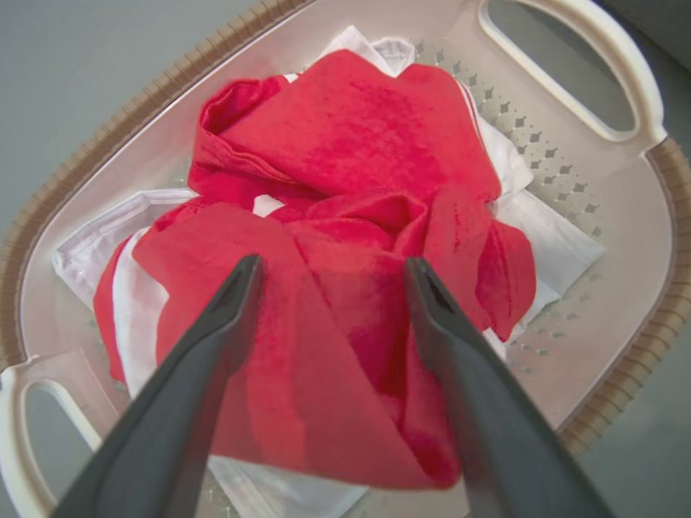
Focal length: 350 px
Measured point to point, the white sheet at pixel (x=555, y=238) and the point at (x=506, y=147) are 6.4 centimeters apart.
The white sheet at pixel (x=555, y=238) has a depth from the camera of 22.1 centimeters.
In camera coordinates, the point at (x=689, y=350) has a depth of 29.4 centimeters.
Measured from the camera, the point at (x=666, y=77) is 32.0 centimeters away.
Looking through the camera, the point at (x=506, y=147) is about 22.6 centimeters away.
